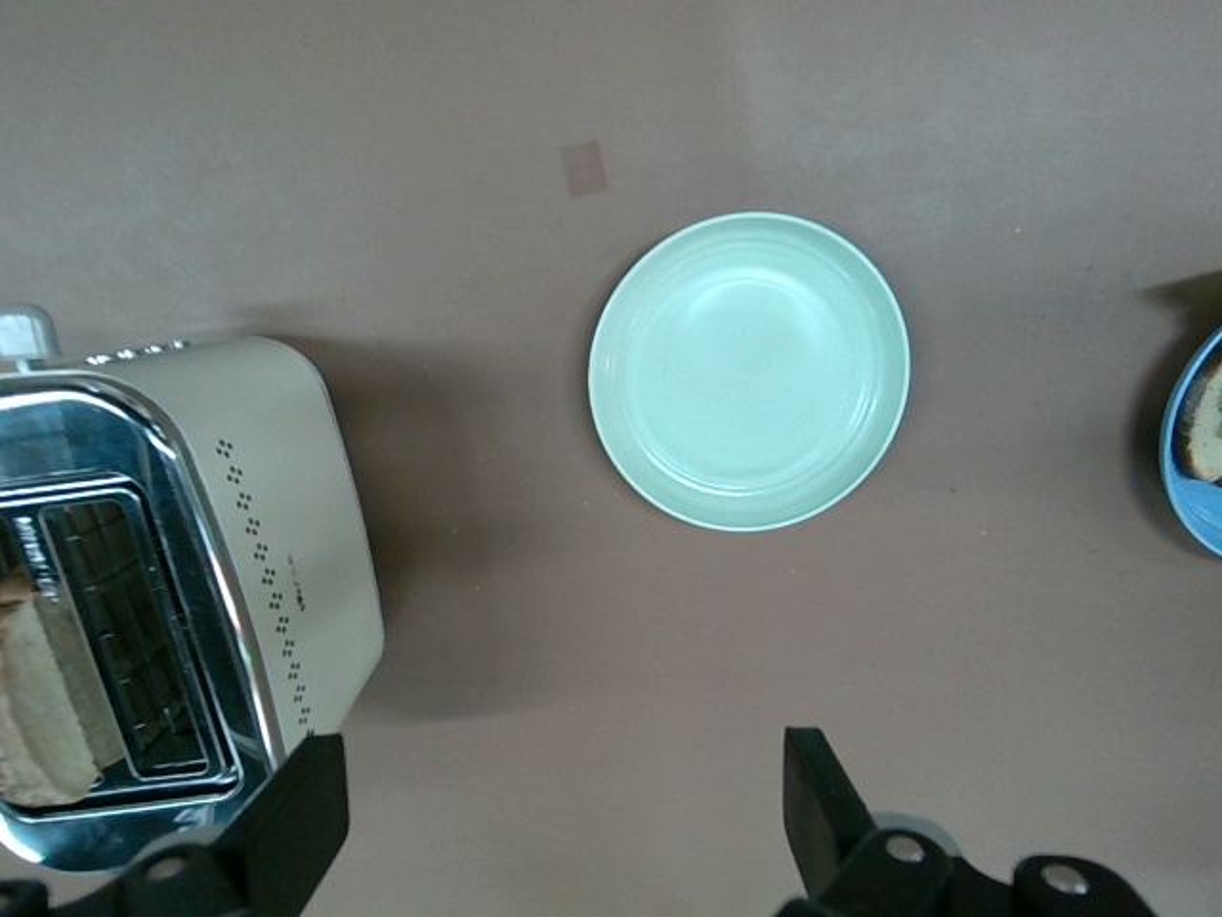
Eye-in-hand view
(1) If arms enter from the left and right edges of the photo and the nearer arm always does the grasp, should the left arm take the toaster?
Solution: yes
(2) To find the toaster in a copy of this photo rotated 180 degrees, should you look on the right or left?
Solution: right
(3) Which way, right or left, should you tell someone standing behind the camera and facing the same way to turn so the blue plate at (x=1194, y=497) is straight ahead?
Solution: right
